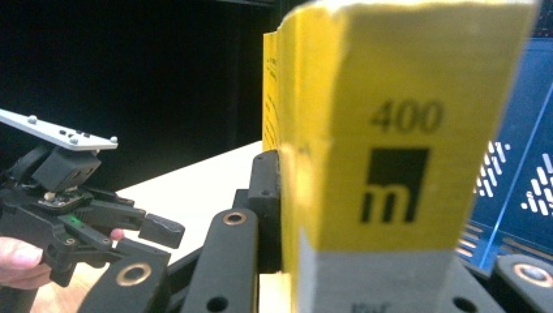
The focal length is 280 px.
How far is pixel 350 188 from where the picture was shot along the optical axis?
3.8cm

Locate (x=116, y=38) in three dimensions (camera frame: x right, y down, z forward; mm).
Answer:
(-614, -454, 1085)

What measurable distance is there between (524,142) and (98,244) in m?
0.50

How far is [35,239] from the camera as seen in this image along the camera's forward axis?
18.7 centimetres

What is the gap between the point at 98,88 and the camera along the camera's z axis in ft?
3.56

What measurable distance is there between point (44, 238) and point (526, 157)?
0.53 metres

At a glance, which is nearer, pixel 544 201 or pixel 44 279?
pixel 44 279

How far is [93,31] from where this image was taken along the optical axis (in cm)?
101.9

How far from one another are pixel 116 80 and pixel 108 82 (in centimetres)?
3.2

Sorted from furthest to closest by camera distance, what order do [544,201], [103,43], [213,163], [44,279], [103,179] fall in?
[103,179], [103,43], [213,163], [544,201], [44,279]

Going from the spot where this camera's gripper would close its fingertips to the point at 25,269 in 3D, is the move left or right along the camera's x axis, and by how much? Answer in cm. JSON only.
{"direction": "left", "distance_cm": 17.3}

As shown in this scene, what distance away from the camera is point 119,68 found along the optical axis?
3.692 feet

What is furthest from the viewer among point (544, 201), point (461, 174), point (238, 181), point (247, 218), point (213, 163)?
point (213, 163)

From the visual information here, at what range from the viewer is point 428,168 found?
0.04 metres

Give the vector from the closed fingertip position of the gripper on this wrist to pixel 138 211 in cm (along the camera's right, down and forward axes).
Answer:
(-13.7, 4.6, 15.1)

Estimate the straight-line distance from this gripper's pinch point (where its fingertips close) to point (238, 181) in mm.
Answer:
468

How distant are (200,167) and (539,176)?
0.58 metres

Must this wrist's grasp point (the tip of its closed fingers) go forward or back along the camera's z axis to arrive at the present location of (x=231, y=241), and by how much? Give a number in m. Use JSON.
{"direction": "back", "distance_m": 0.046}

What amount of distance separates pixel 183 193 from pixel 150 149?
36.34 inches

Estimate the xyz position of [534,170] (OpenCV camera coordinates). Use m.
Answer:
(0.346, 0.019, 0.377)

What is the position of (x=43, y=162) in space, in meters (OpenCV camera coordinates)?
(-0.169, 0.005, 0.204)

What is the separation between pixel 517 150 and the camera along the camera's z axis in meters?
0.39

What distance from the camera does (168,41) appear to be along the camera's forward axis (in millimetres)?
1251

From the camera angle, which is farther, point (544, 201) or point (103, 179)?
point (103, 179)

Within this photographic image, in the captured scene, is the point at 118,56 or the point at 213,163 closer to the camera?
the point at 213,163

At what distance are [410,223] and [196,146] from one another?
62.15 inches

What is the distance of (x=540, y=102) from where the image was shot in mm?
355
